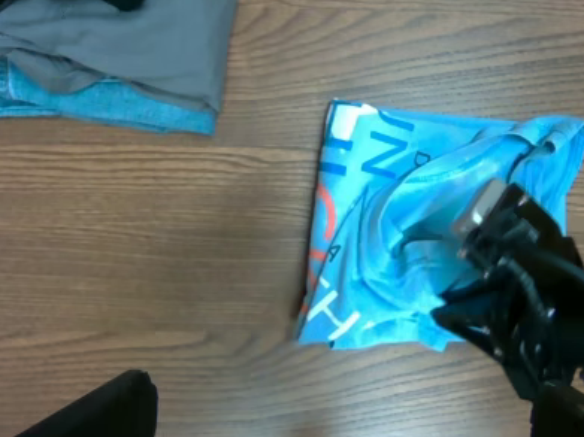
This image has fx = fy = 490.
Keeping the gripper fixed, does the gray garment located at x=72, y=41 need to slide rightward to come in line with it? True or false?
True

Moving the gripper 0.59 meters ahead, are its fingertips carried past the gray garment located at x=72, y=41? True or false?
True

